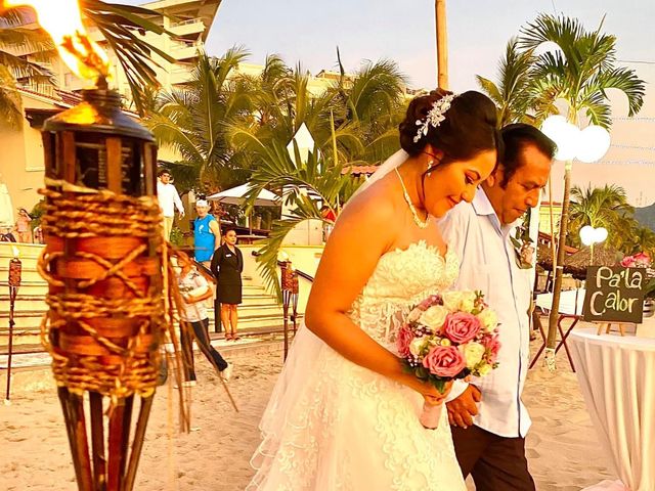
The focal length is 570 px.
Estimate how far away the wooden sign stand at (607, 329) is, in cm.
379.7
